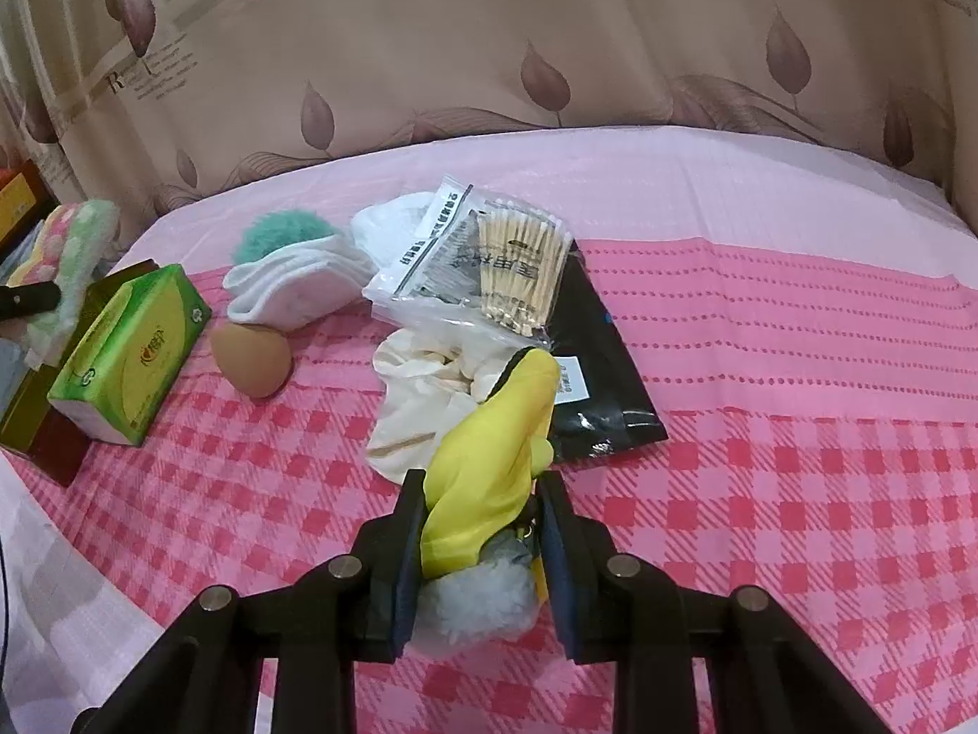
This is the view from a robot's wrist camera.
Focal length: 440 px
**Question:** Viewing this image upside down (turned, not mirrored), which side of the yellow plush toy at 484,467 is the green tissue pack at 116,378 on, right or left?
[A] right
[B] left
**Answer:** [A] right

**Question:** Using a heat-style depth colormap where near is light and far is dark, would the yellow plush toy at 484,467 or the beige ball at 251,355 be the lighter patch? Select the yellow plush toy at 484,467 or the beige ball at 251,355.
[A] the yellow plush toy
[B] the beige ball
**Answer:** [A] the yellow plush toy

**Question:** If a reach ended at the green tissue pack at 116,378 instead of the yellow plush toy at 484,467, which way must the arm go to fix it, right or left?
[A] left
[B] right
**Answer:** [B] right

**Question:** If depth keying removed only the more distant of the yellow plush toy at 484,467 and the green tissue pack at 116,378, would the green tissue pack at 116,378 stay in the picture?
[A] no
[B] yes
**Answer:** [A] no

